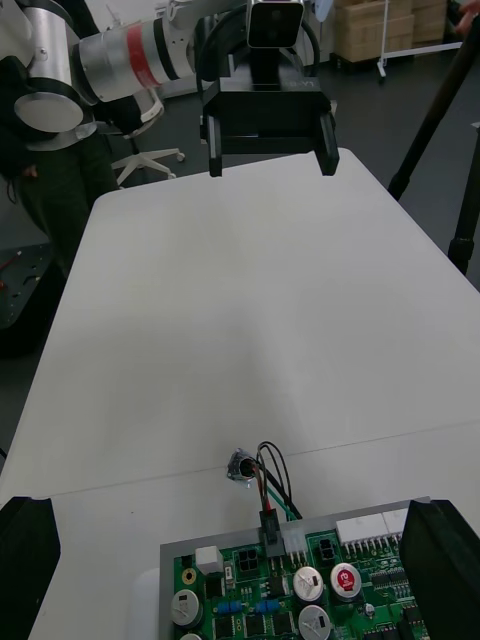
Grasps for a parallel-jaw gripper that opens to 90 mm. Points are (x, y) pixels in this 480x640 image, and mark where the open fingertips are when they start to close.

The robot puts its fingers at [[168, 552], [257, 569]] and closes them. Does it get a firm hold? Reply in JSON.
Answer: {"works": true}

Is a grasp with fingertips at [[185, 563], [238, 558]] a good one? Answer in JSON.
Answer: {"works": true}

